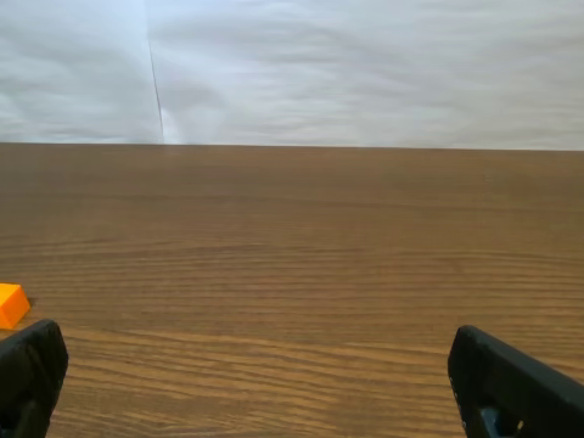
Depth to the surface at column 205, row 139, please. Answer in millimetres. The camera is 625 mm from the surface at column 205, row 139.
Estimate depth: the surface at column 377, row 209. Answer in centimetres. The camera is 47.3 cm from the surface at column 377, row 209.
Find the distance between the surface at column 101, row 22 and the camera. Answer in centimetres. 53.6 cm or so.
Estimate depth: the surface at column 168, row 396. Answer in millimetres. Somewhere near 263 mm.
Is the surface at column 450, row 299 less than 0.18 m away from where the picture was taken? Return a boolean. False
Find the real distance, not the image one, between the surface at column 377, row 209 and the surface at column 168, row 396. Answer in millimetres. The distance is about 308 mm.
